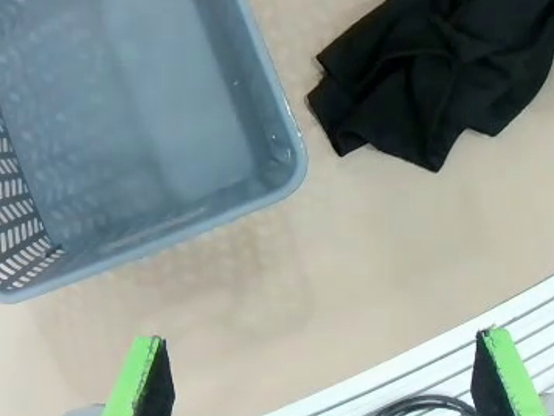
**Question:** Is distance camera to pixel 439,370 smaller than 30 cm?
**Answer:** no

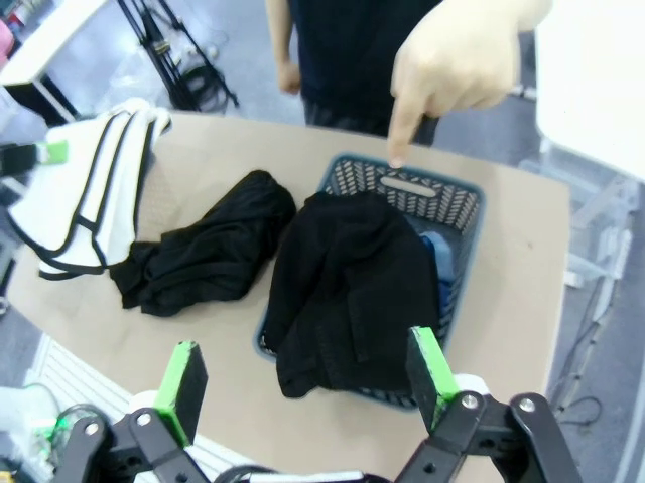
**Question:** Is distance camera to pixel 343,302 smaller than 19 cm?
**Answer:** no

